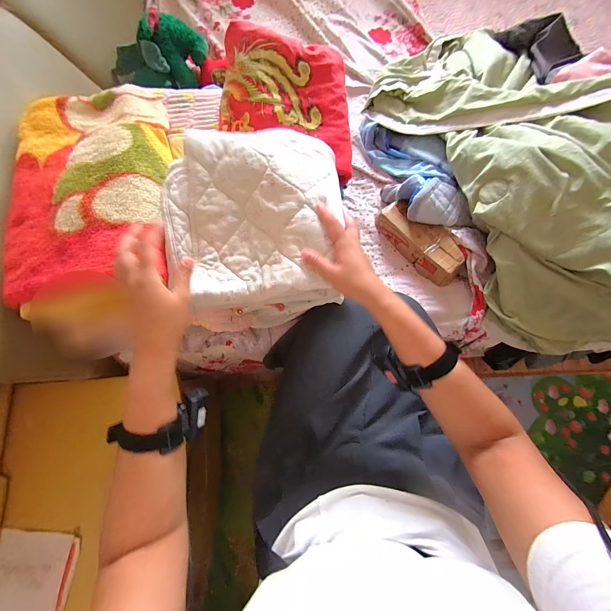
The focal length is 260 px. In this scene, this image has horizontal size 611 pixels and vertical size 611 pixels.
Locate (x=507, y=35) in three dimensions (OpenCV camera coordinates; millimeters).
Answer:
(612, -820, 797)

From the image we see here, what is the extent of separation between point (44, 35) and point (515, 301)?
128.5 centimetres

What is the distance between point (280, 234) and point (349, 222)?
109mm

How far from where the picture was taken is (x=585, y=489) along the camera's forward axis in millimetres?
1102

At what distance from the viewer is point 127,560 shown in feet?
0.903

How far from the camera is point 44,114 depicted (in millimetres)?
501

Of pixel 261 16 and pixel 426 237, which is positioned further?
pixel 261 16

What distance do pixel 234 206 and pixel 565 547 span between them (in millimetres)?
520

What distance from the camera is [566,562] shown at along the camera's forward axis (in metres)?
0.201

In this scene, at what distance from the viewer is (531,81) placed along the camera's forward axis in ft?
2.544

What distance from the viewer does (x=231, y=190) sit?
0.421 metres

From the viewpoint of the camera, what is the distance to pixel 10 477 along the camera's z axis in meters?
0.590

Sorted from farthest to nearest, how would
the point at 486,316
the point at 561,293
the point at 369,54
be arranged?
the point at 369,54
the point at 486,316
the point at 561,293

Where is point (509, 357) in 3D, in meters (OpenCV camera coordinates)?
(0.725, 0.183, 0.933)

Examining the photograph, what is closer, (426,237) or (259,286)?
(259,286)

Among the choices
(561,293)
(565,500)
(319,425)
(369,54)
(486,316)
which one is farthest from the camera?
(369,54)

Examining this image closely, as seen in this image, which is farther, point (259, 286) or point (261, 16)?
point (261, 16)

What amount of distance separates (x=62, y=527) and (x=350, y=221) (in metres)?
0.878

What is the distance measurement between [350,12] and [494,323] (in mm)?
1246

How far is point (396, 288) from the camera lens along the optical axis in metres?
0.708

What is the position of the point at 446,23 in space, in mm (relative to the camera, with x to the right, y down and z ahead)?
(552, -1109, 1032)

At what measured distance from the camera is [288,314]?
58.0 cm

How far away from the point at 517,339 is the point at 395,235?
408mm
